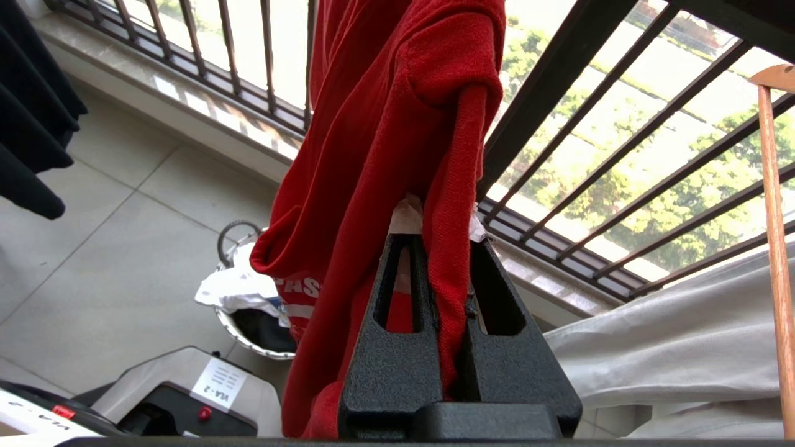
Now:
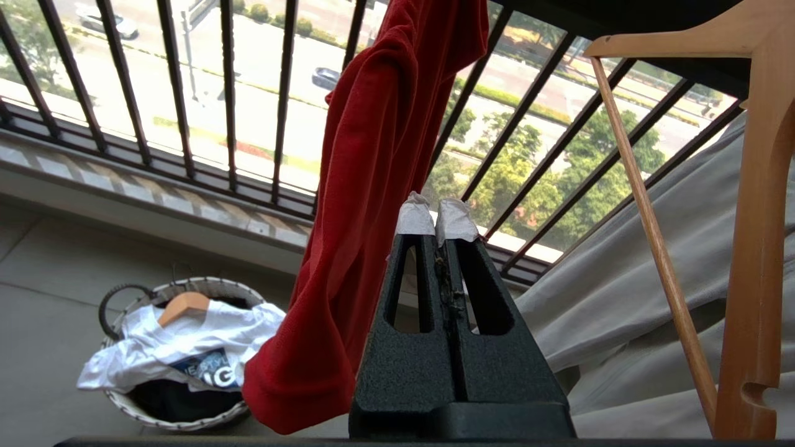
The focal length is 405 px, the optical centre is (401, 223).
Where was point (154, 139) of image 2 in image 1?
[280, 90]
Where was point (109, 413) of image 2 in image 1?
[212, 323]
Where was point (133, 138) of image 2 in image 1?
[262, 86]
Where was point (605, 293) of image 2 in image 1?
[704, 343]
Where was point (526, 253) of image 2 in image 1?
[625, 266]
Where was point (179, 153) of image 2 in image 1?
[300, 105]
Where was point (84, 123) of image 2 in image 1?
[225, 67]
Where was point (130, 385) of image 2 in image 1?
[234, 308]
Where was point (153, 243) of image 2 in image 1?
[264, 183]
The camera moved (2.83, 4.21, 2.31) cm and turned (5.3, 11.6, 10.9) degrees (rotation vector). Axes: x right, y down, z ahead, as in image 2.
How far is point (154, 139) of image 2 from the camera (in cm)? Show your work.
Same point in image 1: (280, 90)
Lens distortion: small
Without the rotation = (280, 90) rotated by (-5.3, -11.6, -10.9) degrees = (166, 155)
Parallax in y = 155 − 139 = 16 px
Pixels from centre = 155 − 223 = -68 px
Depth = (focal length × move down − pixels from centre × move ahead) ÷ parallax = (405 × 4.21 − (-68) × 2.31) ÷ 16 = (1705.05 − (-157.08)) ÷ 16 = 1862.13 ÷ 16 = 116.4 cm
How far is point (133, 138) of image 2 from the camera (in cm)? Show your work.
Same point in image 1: (262, 86)
Lens distortion: small
Without the rotation = (262, 86) rotated by (-5.3, -11.6, -10.9) degrees = (145, 154)
Parallax in y = 154 − 138 = 16 px
Pixels from centre = 154 − 223 = -69 px
Depth = (focal length × move down − pixels from centre × move ahead) ÷ parallax = (405 × 4.21 − (-69) × 2.31) ÷ 16 = (1705.05 − (-159.39)) ÷ 16 = 1864.44 ÷ 16 = 116.5 cm
